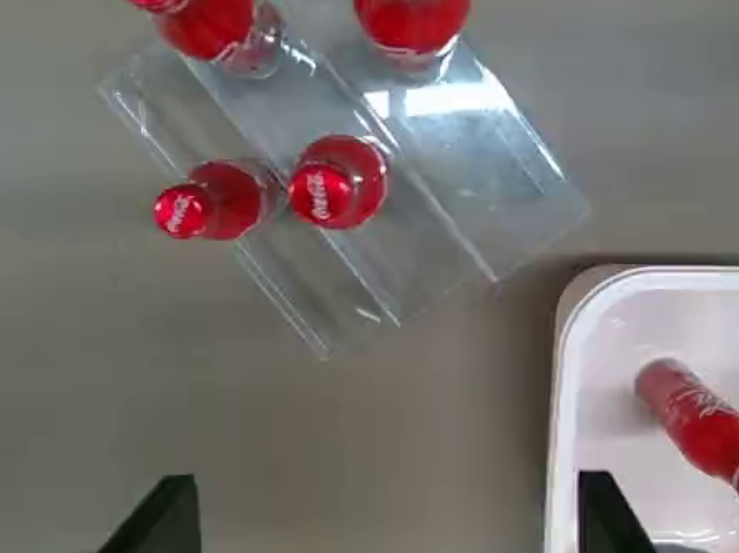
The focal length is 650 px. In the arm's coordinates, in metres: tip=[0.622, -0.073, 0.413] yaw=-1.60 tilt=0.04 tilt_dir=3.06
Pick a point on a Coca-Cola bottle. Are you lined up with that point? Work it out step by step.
Coca-Cola bottle: pixel (225, 198)
Where the gripper would land: (421, 241)
Offset right in the image ≈ -0.108 m
Offset up in the image ≈ 0.052 m
Image right, in the arm's axes = (cos(yaw), sin(yaw)) = (cos(-1.60), sin(-1.60)) = (-0.029, -1.000)
Image up, in the arm's axes = (-sin(yaw), cos(yaw)) = (1.000, -0.029)
Move = offset right · image right + offset up · image up = -0.108 · (-0.029, -1.000) + 0.052 · (1.000, -0.029) = (0.055, 0.106) m
Target = tip + move = (0.622, -0.073) + (0.055, 0.106) = (0.677, 0.033) m
Distance to move = √(0.055² + 0.106²) = 0.119 m
Lined up (within 0.02 m)? 0.119 ≥ 0.02, so no
